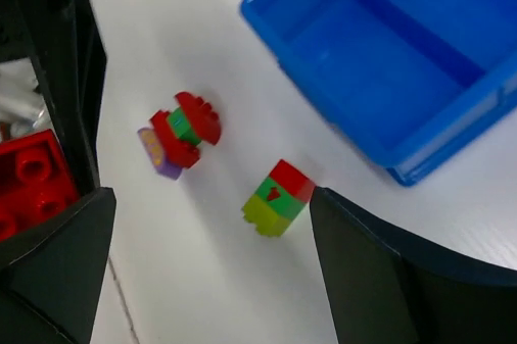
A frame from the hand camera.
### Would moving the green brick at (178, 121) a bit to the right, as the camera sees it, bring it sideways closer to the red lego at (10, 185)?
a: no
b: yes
a: no

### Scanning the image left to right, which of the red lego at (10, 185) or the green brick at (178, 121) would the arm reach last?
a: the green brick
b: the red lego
a: the green brick

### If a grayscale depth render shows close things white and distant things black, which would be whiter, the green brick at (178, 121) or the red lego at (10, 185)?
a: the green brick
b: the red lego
b: the red lego

